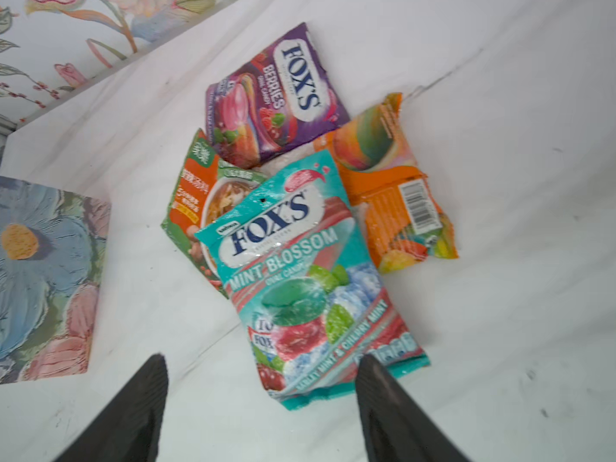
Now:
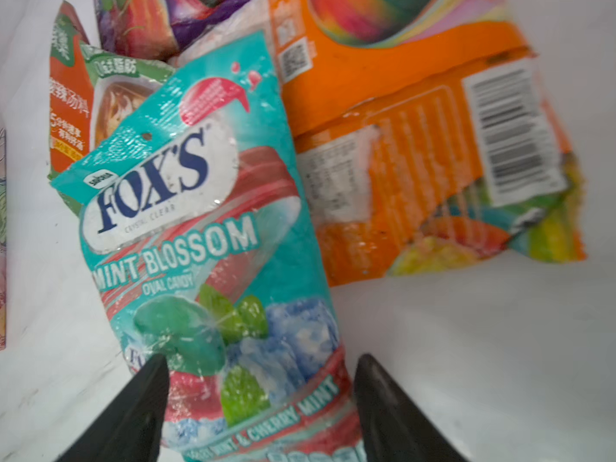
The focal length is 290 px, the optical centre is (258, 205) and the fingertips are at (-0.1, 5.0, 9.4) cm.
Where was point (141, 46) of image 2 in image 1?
[239, 161]
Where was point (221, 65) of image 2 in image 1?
[308, 164]
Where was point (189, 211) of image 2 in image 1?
[300, 230]
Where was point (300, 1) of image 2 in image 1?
[330, 149]
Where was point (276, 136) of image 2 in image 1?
[339, 192]
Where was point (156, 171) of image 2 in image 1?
[276, 214]
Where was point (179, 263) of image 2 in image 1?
[294, 258]
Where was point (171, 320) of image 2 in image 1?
[288, 294]
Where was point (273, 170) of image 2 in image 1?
[340, 206]
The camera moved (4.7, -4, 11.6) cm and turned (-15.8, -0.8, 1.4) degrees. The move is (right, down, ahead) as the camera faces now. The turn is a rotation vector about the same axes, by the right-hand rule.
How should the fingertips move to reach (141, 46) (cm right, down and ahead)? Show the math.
In image 1: (239, 161)
Lens distortion: small
With the camera's turn undone = (239, 161) rotated by (15.8, 0.8, -1.4) degrees = (239, 74)
Parallax in x = 239 - 141 = 98 px
Pixels from centre = 239 - 258 = -19 px
Depth = (focal length · move right - pixels from centre · move ahead) / parallax = (290 · 4.7 - (-19) · 11.6) / 98 = (1363 - (-220.4)) / 98 = 1583.4 / 98 = 16.2 cm
Right of the camera ≈ -6.5 cm
Down from the camera ≈ -8.4 cm
Offset = (right, down, depth) - fingertips = (-6.5, -8.4, 16.2) - (-0.1, 5.0, 9.4) = (-6.4, -13.4, 6.8) cm
If I closed now, would that point be between the fingertips? no
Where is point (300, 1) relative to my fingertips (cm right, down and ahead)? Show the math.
In image 1: (330, 149)
Lens distortion: small, but non-square pixels can throw off triangulation
Depth ≈ 10.5 cm
Right of the camera ≈ 1.5 cm
Down from the camera ≈ -6.9 cm
Offset = (right, down, depth) - fingertips = (1.5, -6.9, 10.5) - (-0.1, 5.0, 9.4) = (1.6, -11.9, 1.1) cm
If I closed now, would that point be between the fingertips? no
